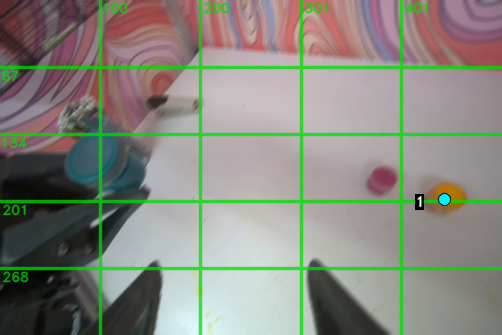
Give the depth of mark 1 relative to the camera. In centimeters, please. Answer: Roughly 26.5 centimeters from the viewpoint.
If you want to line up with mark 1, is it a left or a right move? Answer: Right for mark 1.
